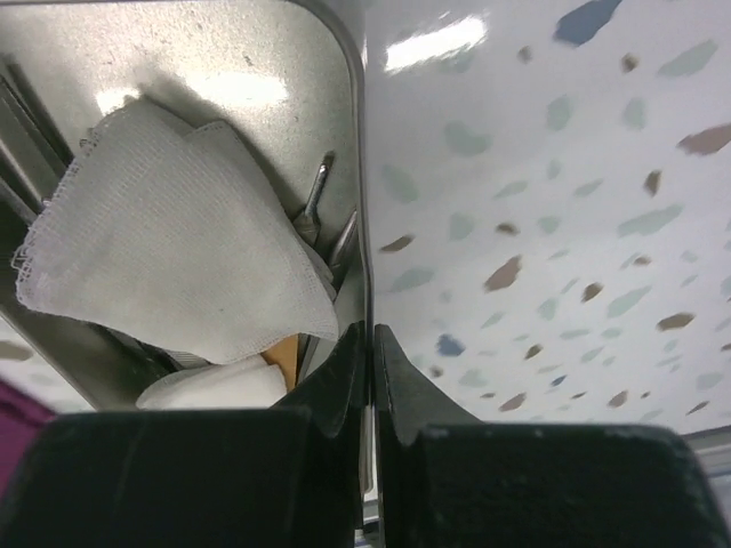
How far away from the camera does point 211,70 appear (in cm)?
12.9

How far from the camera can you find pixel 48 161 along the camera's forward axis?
0.138 m

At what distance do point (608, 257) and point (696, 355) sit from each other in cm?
12.6

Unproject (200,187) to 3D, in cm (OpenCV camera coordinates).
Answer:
(-4.8, -2.6, 12.3)

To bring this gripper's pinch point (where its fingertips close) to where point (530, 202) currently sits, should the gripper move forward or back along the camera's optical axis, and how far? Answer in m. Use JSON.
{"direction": "forward", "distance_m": 0.025}

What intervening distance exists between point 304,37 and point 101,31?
0.054m

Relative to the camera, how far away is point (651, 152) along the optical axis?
0.536ft

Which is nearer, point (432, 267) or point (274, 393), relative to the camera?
point (274, 393)

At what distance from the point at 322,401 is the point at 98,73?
11.5 cm

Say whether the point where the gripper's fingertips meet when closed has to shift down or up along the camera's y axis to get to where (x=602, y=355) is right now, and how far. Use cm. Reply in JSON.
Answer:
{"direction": "down", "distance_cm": 2.5}

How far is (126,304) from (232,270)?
0.033 meters

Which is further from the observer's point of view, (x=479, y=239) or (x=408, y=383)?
(x=479, y=239)

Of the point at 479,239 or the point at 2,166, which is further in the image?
the point at 479,239

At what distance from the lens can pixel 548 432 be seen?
0.033 metres

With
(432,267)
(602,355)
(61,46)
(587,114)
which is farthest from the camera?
(602,355)

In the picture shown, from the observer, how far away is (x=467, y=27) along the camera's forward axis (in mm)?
128

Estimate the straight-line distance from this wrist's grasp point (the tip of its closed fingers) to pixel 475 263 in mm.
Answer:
69

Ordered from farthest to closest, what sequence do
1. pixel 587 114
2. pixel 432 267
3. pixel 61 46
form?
pixel 432 267, pixel 587 114, pixel 61 46

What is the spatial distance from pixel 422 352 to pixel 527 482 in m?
0.208

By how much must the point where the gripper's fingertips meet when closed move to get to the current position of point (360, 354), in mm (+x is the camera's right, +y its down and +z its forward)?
(-2, 1, -36)

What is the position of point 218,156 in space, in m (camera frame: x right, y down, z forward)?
(-0.043, -0.035, 0.124)

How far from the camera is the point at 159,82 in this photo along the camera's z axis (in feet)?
0.426

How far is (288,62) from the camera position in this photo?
0.425ft

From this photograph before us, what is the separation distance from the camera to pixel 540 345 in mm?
244

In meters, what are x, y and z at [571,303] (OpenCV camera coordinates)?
(0.097, 0.011, 0.221)

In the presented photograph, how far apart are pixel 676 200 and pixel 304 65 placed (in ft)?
0.509

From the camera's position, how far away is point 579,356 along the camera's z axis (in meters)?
0.256
